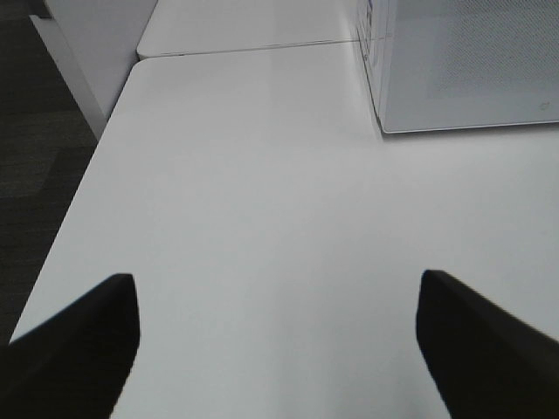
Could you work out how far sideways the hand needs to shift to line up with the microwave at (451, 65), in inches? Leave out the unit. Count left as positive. -6.9
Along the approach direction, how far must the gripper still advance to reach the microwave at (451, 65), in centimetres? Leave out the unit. 33.7
